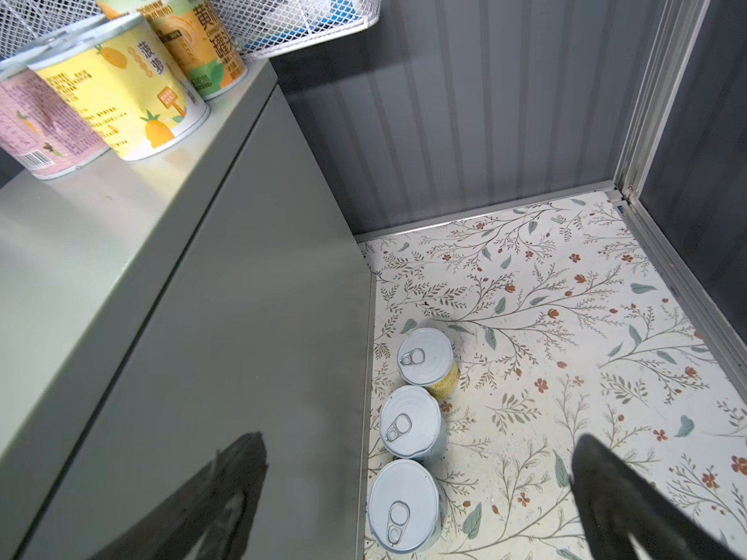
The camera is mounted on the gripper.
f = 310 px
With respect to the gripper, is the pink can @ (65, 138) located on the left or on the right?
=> Left
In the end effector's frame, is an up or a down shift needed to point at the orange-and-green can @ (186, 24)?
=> Up
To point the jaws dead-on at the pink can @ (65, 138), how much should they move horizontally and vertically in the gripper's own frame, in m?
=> Left: 0.266 meters and up: 0.066 meters
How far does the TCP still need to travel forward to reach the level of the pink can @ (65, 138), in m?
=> Approx. 0.198 meters
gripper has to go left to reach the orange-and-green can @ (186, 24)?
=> Yes
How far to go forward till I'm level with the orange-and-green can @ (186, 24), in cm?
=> Approx. 23.8 centimeters
